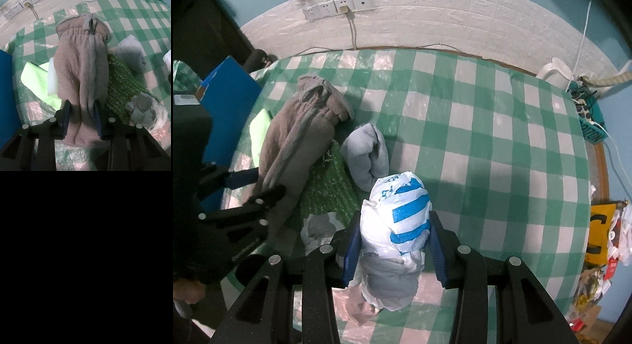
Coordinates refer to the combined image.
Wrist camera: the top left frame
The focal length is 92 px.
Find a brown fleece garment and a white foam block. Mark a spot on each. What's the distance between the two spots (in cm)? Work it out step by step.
Brown fleece garment: at (80, 67), depth ≈ 11.7 cm
White foam block: at (52, 79), depth ≈ 15.2 cm
Gap across the image ≈ 5.2 cm
Depth gap = 15.2 − 11.7 = 3.5 cm
Total distance = √(gap across the image² + depth gap²) = √(5.2² + 3.5²) = 6.3 cm
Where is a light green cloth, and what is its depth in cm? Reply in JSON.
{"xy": [34, 79], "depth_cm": 15.7}
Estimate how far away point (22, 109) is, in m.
0.146
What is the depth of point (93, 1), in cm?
17.0
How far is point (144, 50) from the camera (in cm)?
16.0
